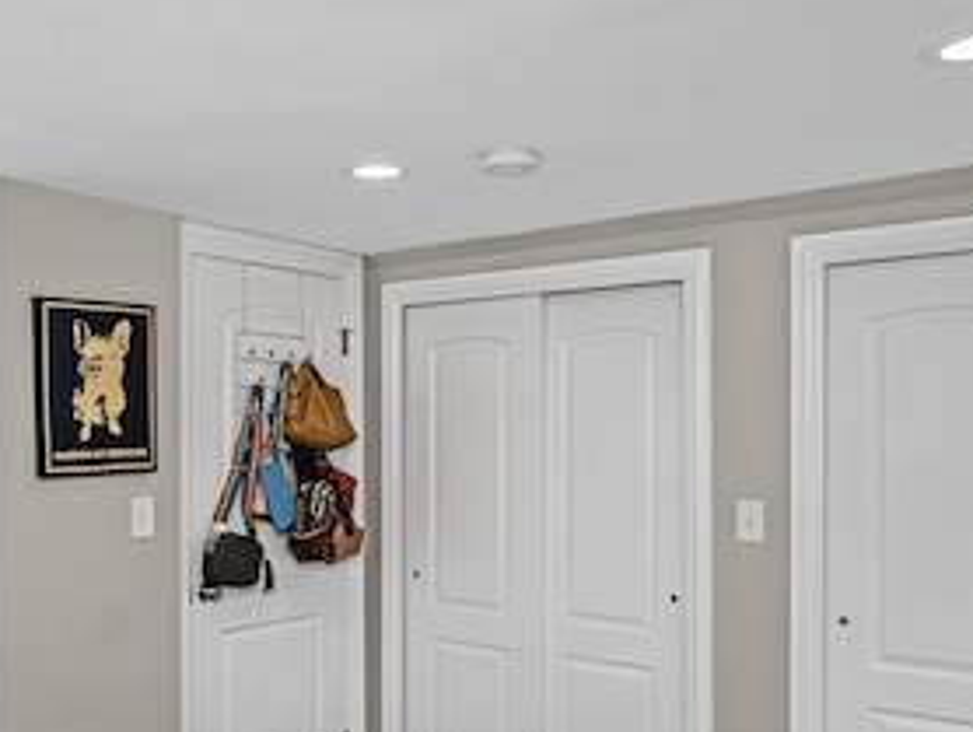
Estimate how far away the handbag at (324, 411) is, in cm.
411.3
